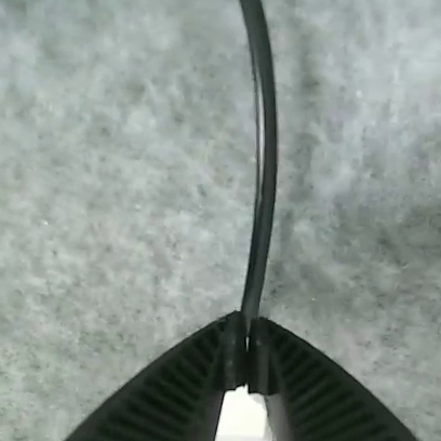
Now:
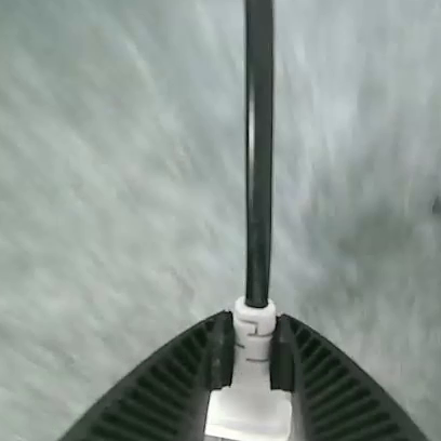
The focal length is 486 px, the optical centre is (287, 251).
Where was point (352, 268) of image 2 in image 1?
[388, 271]
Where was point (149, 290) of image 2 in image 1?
[111, 257]
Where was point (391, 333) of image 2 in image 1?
[420, 355]
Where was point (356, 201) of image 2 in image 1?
[413, 185]
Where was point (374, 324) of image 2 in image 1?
[400, 342]
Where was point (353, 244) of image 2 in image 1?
[396, 242]
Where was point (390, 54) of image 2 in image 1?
out of view
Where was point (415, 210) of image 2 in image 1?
out of view
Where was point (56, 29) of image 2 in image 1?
out of view
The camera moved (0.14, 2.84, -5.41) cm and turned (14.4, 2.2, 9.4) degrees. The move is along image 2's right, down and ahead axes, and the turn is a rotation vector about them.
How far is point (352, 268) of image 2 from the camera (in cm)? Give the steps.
Match in image 1: (388, 271)
Lens distortion: small
With the camera's turn undone = (388, 271) rotated by (-14.4, -2.2, -9.4) degrees = (384, 380)
Parallax in y = 380 − 268 = 112 px
Pixels from centre = 380 − 251 = 129 px
Depth = (focal length × move down − pixels from centre × move ahead) / parallax = (486 × 2.84 − 129 × (-5.41)) / 112 = (1380.24 − (-697.89)) / 112 = 2078.13 / 112 = 18.6 cm
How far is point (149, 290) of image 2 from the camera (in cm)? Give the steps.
Match in image 1: (111, 257)
Lens distortion: small
With the camera's turn undone = (111, 257) rotated by (-14.4, -2.2, -9.4) degrees = (95, 415)
Parallax in y = 415 − 290 = 125 px
Pixels from centre = 415 − 251 = 164 px
Depth = (focal length × move down − pixels from centre × move ahead) / parallax = (486 × 2.84 − 164 × (-5.41)) / 125 = (1380.24 − (-887.24)) / 125 = 2267.48 / 125 = 18.1 cm
